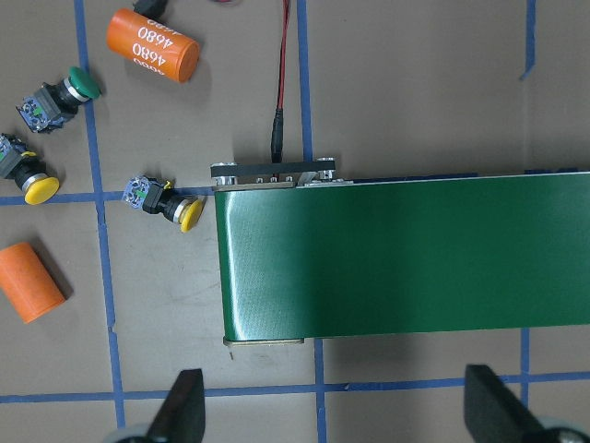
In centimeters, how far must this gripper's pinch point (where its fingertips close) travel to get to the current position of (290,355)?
35.4

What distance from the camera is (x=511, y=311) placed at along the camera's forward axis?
1.357ft

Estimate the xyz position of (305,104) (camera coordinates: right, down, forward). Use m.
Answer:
(0.009, -0.130, 0.468)

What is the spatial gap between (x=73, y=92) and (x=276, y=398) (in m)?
0.406

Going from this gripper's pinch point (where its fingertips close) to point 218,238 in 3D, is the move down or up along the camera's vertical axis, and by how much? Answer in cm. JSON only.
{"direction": "up", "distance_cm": 4.2}

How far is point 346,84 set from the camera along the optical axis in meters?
0.465

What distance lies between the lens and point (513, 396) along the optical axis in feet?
0.401

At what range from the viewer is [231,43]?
464 mm

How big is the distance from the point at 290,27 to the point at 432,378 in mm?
428

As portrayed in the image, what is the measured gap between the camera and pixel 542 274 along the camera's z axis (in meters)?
0.410

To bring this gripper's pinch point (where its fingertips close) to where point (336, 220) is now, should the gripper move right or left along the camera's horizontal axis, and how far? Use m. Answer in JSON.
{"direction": "right", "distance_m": 0.025}

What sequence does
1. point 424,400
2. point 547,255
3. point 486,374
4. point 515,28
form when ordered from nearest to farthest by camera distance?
1. point 486,374
2. point 547,255
3. point 515,28
4. point 424,400

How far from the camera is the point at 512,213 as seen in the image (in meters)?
0.405

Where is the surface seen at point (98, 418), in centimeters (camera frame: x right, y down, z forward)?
(-24.0, 23.5, 51.4)

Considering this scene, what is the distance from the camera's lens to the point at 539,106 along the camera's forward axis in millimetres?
464

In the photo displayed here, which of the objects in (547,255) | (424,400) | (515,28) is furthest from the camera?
(424,400)

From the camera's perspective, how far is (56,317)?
0.501 meters

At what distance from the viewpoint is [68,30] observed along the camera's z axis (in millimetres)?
468

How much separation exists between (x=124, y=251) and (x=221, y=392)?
7.91 inches

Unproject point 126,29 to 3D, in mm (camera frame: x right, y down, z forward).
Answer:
(-170, -193, 426)

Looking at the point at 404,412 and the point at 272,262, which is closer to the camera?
the point at 272,262

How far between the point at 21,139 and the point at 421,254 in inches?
17.86

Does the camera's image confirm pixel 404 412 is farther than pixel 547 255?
Yes

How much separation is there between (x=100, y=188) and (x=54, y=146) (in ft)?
0.226

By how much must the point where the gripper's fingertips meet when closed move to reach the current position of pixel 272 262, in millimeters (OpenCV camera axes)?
(-37, -19, 254)

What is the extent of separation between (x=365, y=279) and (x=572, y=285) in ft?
0.652

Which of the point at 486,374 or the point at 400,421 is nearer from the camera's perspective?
the point at 486,374
